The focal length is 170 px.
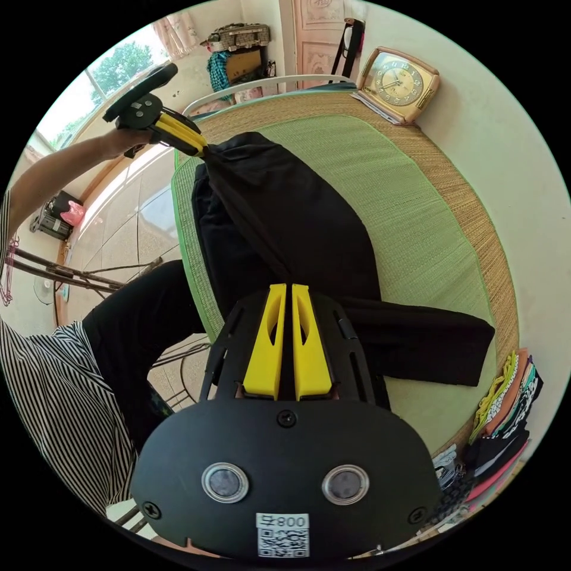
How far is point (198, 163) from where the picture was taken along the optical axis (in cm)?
33.6

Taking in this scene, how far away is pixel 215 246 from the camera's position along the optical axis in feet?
0.86

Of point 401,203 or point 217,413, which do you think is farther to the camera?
point 401,203

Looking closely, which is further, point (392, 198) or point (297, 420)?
point (392, 198)

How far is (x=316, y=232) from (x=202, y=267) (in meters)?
0.21

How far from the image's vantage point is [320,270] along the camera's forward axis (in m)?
0.26

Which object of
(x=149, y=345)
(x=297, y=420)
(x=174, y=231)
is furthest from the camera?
(x=174, y=231)

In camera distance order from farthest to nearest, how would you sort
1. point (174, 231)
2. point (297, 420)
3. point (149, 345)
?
point (174, 231) > point (149, 345) > point (297, 420)

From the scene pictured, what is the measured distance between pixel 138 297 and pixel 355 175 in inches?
20.46

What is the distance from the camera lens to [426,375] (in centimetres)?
23.3

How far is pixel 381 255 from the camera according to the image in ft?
0.94

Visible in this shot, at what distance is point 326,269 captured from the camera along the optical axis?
25.8cm

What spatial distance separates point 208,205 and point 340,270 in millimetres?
275

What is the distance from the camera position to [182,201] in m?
0.32

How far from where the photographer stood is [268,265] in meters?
0.26

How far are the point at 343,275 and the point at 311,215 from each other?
4.62 inches

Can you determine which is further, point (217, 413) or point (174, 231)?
point (174, 231)

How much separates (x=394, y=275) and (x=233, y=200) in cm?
32.4

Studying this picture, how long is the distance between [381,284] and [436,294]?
0.14m

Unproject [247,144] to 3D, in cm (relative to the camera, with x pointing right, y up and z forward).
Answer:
(-9.6, 34.8, 30.0)

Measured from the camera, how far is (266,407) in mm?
47

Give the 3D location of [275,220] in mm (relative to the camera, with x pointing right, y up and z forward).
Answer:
(-21, 120, 269)

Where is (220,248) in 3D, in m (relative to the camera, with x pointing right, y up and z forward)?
(-0.111, 0.071, 0.262)
